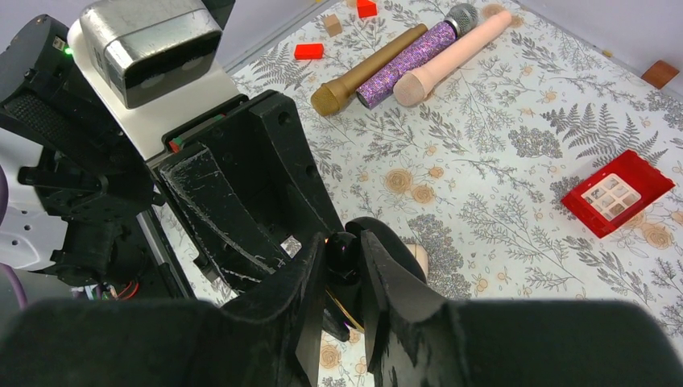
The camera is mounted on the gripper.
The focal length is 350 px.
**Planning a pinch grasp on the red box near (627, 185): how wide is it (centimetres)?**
6.7 cm

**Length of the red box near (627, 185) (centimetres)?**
10.4 cm

